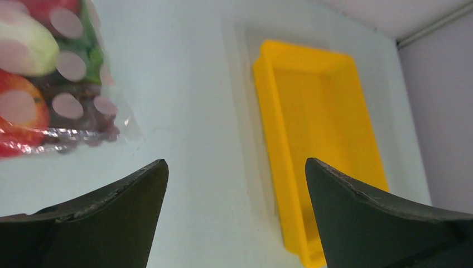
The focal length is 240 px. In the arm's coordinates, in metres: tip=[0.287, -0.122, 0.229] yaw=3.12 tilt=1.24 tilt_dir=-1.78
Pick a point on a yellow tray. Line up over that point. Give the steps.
Yellow tray: at (312, 105)
Where the gripper would land: (162, 192)
Gap right in the picture ≈ 0.295 m
Gap up in the picture ≈ 0.189 m
Picture right, in the arm's axes = (cos(yaw), sin(yaw)) = (cos(3.12), sin(3.12)) = (-1.000, 0.022)
Picture up, in the arm's axes = (-sin(yaw), cos(yaw)) = (-0.022, -1.000)
Move = gap right × picture right + gap up × picture up = 0.295 × (-1.000, 0.022) + 0.189 × (-0.022, -1.000) = (-0.299, -0.183) m
Goal = tip + move = (0.287, -0.122) + (-0.299, -0.183) = (-0.012, -0.305) m
Distance to move = √((-0.299)² + (-0.183)²) = 0.351 m
Lined up before moving (within 0.02 m)? 0.351 ≥ 0.02, so no
